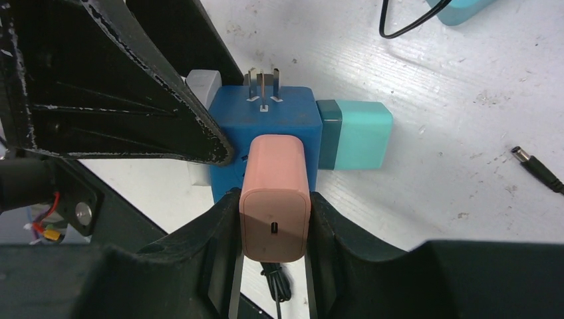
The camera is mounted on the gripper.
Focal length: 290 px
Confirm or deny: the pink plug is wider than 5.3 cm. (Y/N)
N
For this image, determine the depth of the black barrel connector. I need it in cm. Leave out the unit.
17.9
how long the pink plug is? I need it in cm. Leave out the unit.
5.7
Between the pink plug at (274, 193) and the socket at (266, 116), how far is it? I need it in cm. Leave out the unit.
5.2
